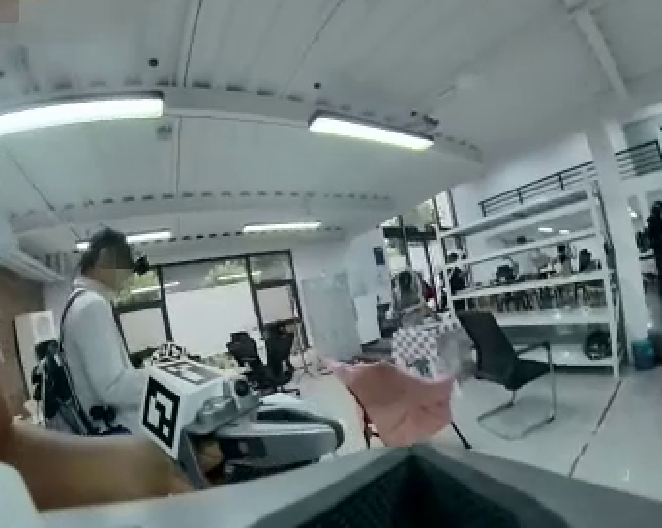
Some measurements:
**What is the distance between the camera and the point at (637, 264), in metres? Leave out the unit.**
1.732

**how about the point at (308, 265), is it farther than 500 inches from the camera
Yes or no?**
No

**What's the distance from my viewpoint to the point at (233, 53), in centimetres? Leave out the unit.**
170.1

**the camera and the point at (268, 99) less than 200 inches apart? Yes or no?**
Yes

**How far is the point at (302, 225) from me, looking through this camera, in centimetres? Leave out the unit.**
436.9

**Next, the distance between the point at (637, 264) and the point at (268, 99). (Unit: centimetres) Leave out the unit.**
348.3

